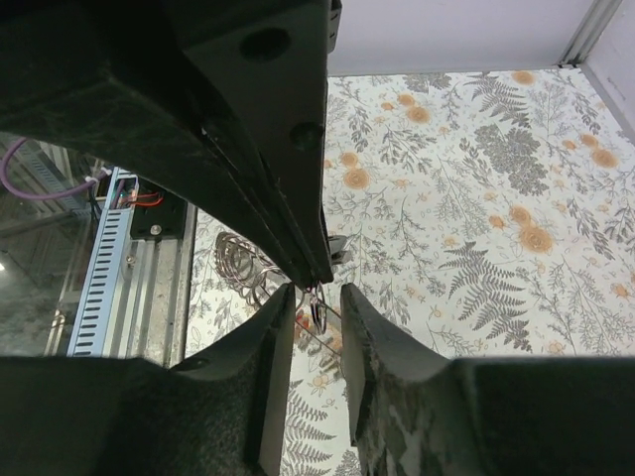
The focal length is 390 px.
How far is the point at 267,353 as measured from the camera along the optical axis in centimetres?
8.7

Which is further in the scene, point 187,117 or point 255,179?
point 255,179

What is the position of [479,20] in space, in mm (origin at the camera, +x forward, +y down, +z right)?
(712, -412, 294)

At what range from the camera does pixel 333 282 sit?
0.494 m

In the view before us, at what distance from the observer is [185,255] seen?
0.510m

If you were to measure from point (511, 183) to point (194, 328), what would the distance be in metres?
0.493

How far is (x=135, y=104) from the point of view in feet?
0.199

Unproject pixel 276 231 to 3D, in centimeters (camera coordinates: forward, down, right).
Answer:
(11.9, -0.3, -1.4)

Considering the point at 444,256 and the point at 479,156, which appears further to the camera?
the point at 479,156

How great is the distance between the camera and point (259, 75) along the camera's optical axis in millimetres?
65

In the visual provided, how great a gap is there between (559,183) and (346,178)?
324 millimetres

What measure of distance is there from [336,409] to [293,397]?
49 mm

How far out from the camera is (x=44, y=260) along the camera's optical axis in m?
0.892

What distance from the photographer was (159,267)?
50.1 cm

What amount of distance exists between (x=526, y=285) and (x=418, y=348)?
1.568 ft

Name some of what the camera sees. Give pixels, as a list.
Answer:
- keyring (238,263)
- small metal ring (317,307)

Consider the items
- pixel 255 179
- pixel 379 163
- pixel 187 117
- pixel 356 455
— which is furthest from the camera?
pixel 379 163

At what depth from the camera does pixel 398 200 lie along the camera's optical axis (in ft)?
1.845
